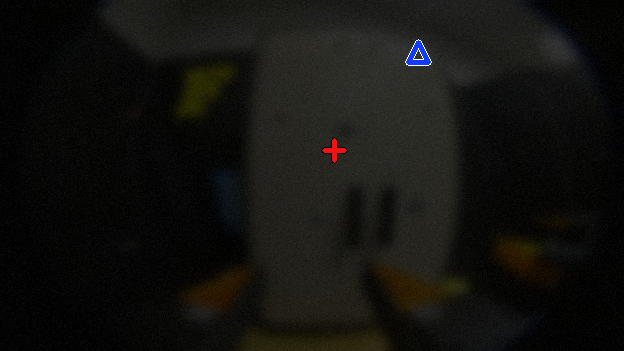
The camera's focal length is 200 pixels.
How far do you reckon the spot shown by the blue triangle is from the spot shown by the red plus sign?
46.3cm.
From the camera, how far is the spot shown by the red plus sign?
41.8cm.
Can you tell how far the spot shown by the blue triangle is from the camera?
43.3cm.
